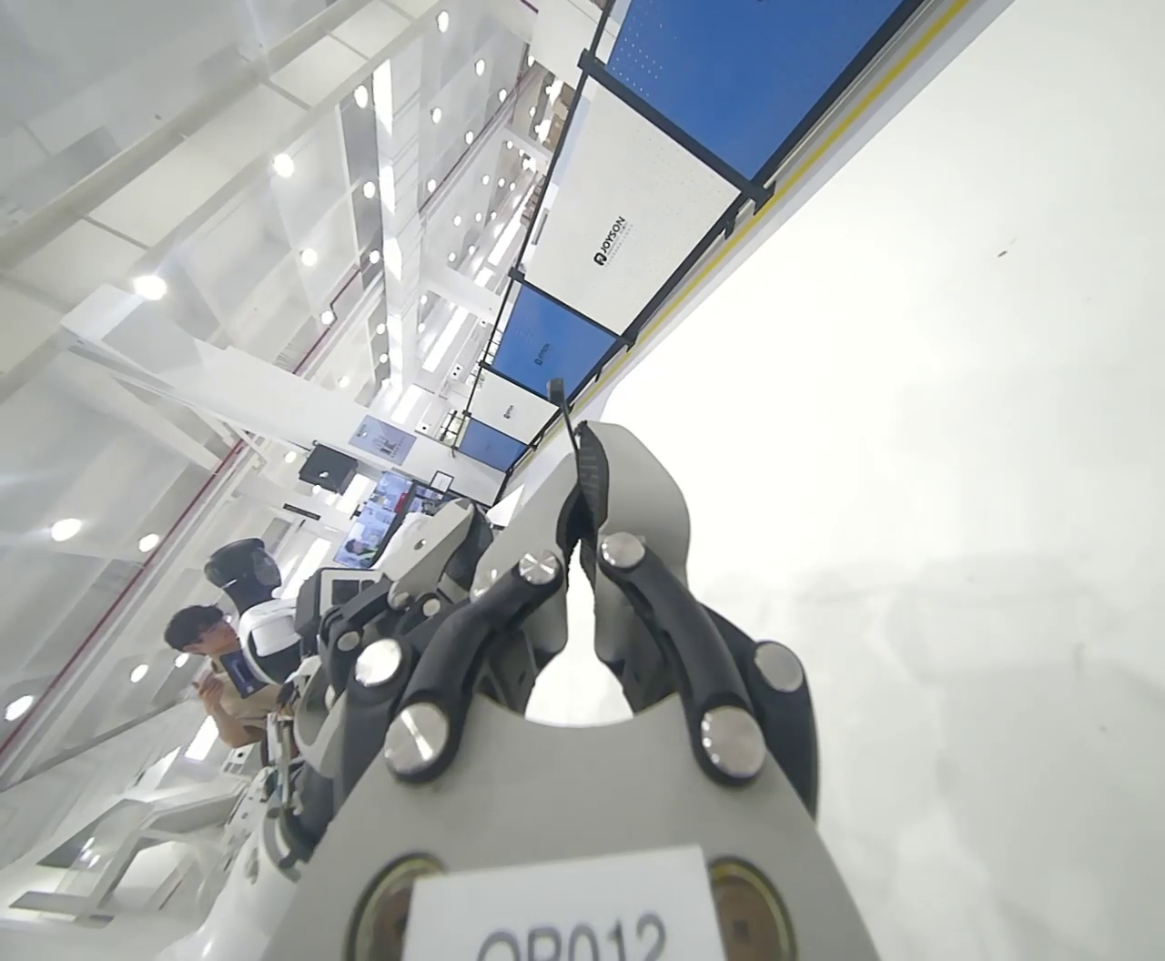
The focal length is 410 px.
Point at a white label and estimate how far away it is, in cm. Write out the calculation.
Location: (644, 905)
Edge pixels: (411, 903), (713, 903)
Span in pixels = 713 - 411 = 302 px
Physical span ≈ 3.2 cm
Distance from the camera = focal length · physical span / span in pixels = 410 · 3.2 / 302 = 4.3 cm
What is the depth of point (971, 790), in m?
0.12
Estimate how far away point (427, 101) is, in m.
5.24
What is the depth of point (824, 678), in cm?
18.0
